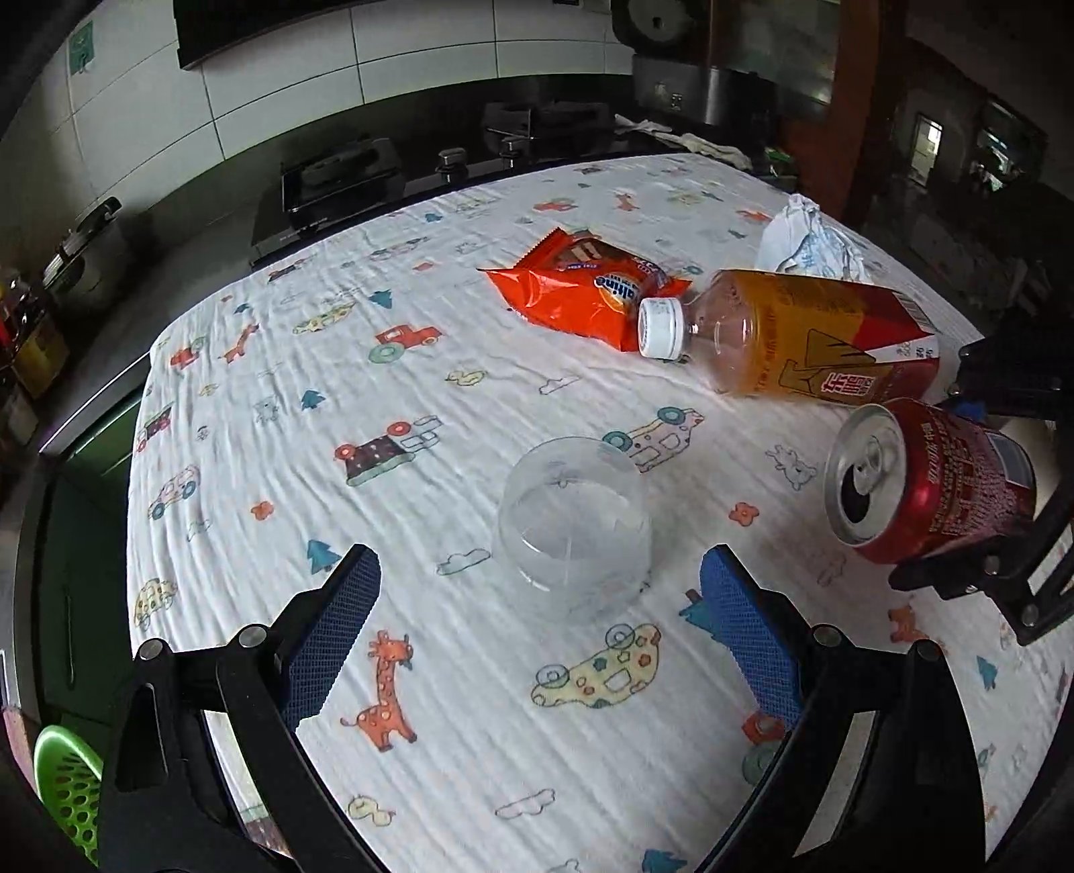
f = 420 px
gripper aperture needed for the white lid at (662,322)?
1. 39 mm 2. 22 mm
2
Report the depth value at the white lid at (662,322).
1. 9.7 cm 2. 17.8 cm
2
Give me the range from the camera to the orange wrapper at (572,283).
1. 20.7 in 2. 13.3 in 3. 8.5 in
3
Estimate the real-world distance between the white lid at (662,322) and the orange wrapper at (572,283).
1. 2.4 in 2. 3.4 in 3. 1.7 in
1
